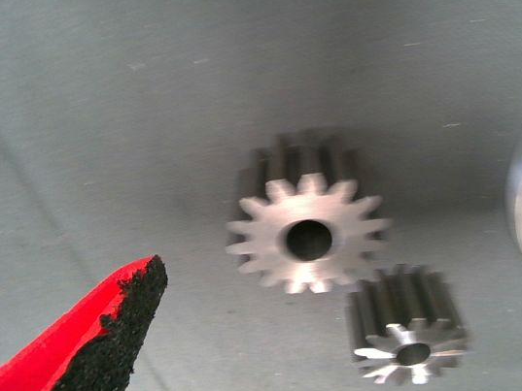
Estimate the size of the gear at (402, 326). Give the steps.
True size ≈ 4.3 cm
Opposite edges: (379, 271), (426, 381)
Size in pixels = √((426 - 379)² + (381 - 271)²) = 120 px
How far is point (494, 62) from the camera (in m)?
0.099
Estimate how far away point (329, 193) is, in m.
0.091
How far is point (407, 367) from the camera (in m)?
0.131
